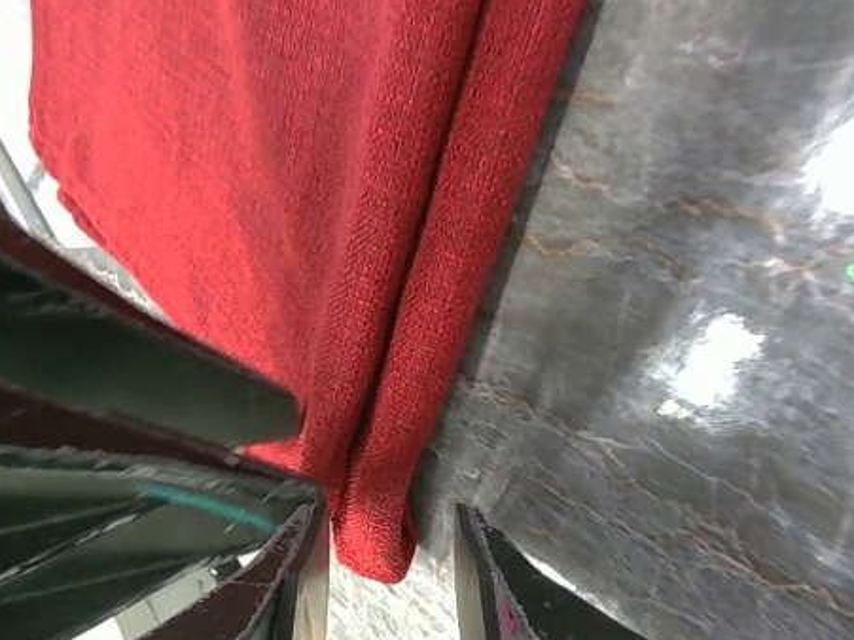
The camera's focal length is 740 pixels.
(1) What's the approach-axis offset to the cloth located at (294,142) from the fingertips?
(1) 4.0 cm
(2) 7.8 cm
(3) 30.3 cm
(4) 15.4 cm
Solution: (2)
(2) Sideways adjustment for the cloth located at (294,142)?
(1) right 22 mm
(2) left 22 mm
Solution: (2)
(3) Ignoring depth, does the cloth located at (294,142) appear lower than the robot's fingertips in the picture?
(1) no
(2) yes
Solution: (1)
